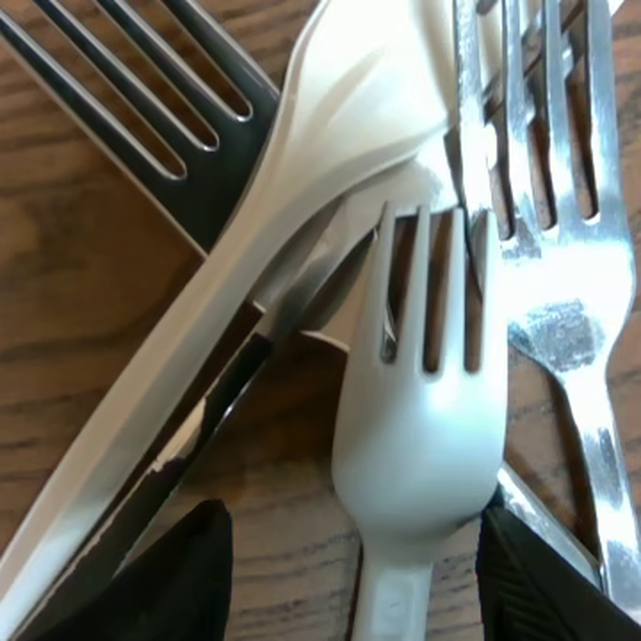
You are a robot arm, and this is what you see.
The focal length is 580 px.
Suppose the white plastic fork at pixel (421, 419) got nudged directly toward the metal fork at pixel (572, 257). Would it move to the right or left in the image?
right

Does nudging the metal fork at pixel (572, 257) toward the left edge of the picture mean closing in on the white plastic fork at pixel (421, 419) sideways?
yes

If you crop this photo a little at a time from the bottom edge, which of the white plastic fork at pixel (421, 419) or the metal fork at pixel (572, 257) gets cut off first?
the white plastic fork

